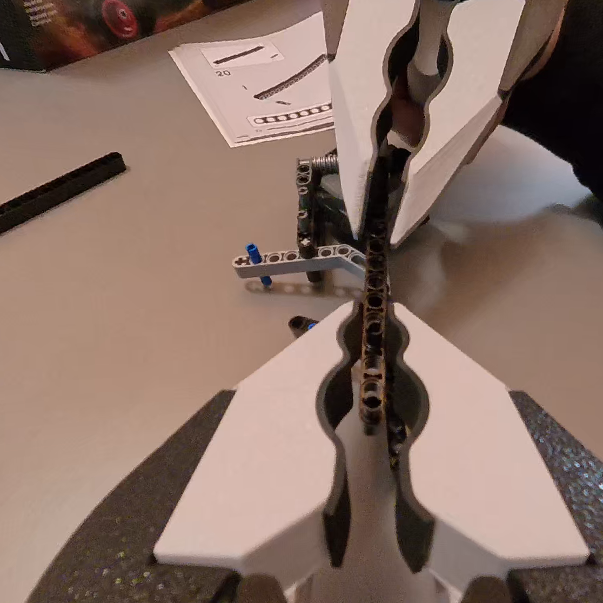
**Need depth of the spot at (577, 399) from the camera.**
18 cm.

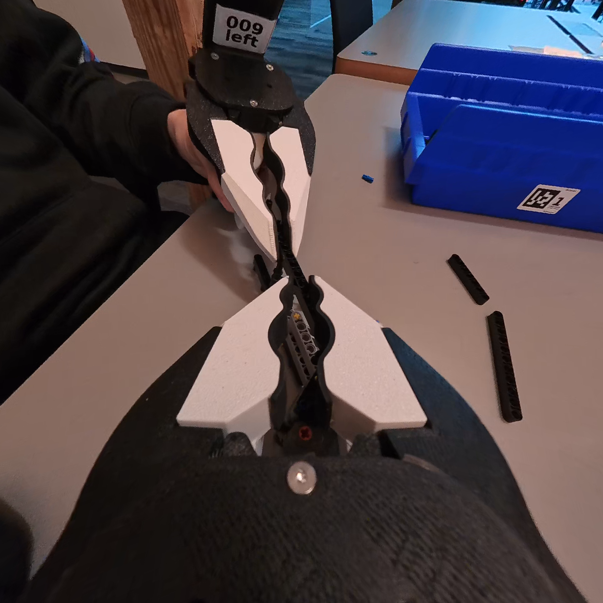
**Need depth of the spot at (175, 130) from the camera.**
25 cm.

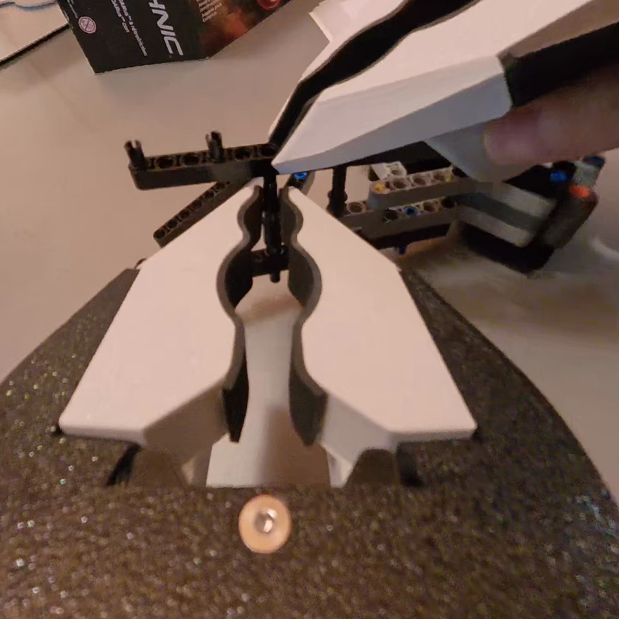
**Need depth of the spot at (145, 166) from the camera.**
12 cm.

